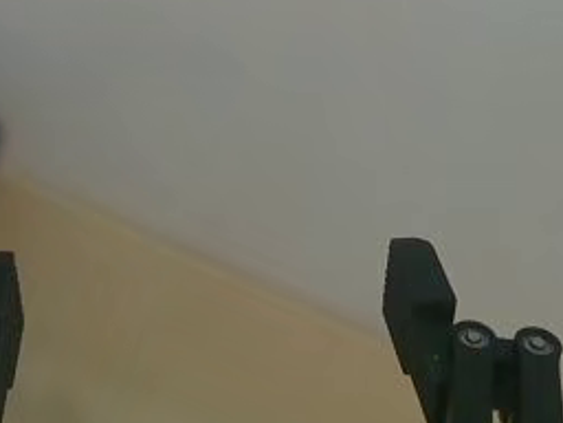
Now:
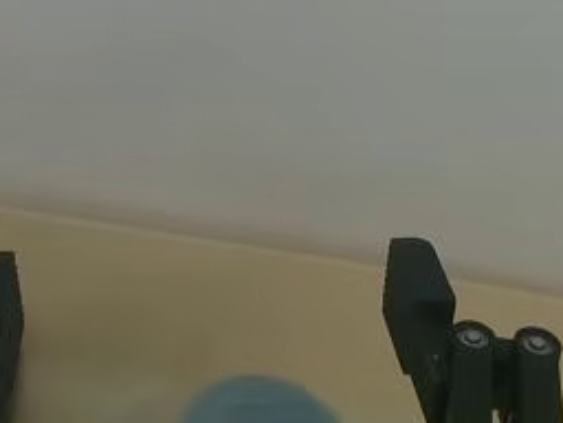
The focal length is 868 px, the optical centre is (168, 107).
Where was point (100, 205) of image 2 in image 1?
[91, 182]
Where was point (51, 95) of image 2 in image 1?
[85, 69]
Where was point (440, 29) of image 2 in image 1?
[429, 95]
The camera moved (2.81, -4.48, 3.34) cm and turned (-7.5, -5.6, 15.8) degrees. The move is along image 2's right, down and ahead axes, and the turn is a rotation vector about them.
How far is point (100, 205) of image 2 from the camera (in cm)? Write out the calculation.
In image 1: (91, 182)
Lens distortion: small
With the camera's turn undone = (91, 182) rotated by (7.5, 5.6, -15.8) degrees = (183, 76)
Parallax in y = 76 - 205 = -129 px
Pixels from centre = 76 - 107 = -31 px
Depth = (focal length * move down - pixels from centre * move ahead) / parallax = (868 * (-4.48) - (-31) * 3.34) / (-129) = (-3888.64 - (-103.54)) / (-129) = -3785.1 / (-129) = 29.3 cm
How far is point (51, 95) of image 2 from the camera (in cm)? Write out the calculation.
In image 1: (85, 69)
Lens distortion: small
With the camera's turn undone = (85, 69) rotated by (7.5, 5.6, -15.8) degrees = (146, -32)
Parallax in y = -32 - 95 = -127 px
Pixels from centre = -32 - 107 = -139 px
Depth = (focal length * move down - pixels from centre * move ahead) / parallax = (868 * (-4.48) - (-139) * 3.34) / (-127) = (-3888.64 - (-464.26)) / (-127) = -3424.38 / (-127) = 27.0 cm
